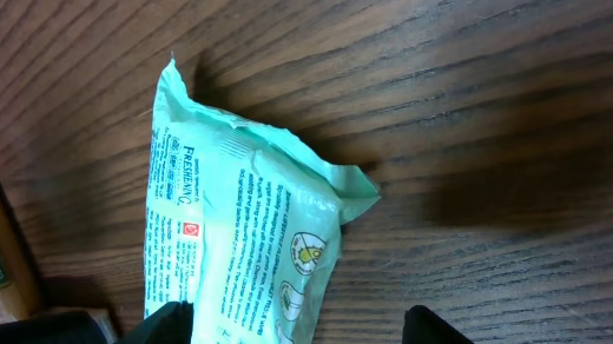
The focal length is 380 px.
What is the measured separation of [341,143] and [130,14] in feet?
0.304

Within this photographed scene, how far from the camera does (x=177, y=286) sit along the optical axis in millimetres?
139

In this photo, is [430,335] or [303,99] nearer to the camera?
[430,335]

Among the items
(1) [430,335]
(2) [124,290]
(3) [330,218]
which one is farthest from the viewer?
(2) [124,290]

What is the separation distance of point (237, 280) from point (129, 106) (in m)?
0.085

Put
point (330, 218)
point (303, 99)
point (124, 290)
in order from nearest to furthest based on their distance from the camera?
point (330, 218)
point (303, 99)
point (124, 290)

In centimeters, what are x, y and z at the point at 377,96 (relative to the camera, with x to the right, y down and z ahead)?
(2.1, -2.2, 11.3)

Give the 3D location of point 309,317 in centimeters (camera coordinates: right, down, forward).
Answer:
(0.1, 4.9, 12.6)

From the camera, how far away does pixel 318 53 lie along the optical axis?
0.383 ft

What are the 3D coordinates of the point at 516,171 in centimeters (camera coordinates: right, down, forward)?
(5.7, 0.0, 10.4)

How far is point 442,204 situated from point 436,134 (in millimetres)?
21

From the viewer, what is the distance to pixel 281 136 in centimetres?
10.3

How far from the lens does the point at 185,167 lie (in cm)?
11.7

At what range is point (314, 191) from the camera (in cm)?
10.0

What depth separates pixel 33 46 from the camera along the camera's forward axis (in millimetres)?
166

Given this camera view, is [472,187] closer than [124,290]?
Yes

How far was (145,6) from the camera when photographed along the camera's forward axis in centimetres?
13.7

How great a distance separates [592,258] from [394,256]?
53 mm

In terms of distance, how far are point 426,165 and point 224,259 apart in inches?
2.73

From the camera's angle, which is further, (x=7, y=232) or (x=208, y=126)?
(x=7, y=232)

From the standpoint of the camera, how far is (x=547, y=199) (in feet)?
0.336

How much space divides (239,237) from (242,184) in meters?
0.019

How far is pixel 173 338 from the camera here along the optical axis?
82 millimetres
